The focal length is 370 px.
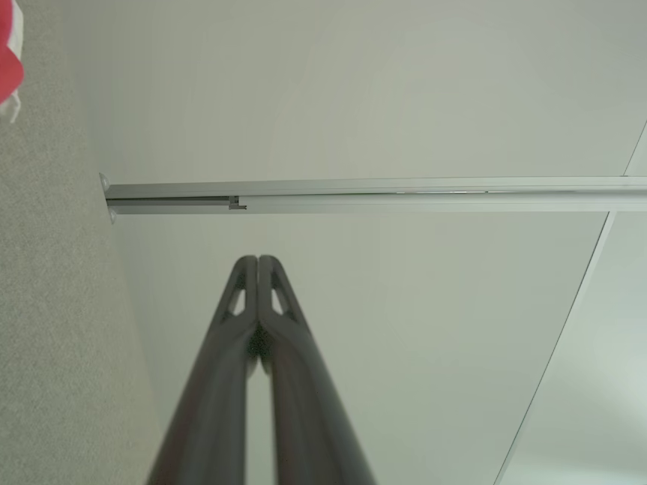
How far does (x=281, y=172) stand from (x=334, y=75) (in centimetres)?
19.0

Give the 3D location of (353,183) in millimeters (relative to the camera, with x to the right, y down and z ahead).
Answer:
(55, -111, 717)

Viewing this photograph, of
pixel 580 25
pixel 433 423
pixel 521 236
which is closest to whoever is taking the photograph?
pixel 580 25

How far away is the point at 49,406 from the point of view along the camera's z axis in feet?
0.75

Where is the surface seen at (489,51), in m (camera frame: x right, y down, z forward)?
(0.273, -0.317, 0.648)

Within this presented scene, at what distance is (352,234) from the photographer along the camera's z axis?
768mm

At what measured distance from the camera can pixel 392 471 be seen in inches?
43.39

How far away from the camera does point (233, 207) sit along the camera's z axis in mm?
709

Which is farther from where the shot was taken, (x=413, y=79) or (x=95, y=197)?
(x=413, y=79)

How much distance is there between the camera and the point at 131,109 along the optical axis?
1.988 ft

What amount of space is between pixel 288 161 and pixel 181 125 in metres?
0.20

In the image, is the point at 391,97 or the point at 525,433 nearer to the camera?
the point at 391,97

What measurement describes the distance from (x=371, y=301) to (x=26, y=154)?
2.370 ft

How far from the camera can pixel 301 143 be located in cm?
67.3

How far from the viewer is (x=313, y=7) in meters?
0.58

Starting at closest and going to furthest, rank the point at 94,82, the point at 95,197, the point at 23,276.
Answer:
the point at 23,276 → the point at 95,197 → the point at 94,82

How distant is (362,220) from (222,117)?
335mm

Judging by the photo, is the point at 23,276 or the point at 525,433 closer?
the point at 23,276

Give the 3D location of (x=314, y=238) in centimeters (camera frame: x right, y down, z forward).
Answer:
(-1.9, -0.6, 76.2)

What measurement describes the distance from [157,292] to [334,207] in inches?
16.86

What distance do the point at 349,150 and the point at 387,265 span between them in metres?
0.26

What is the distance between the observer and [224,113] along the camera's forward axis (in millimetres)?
632

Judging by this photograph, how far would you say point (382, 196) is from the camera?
740 millimetres
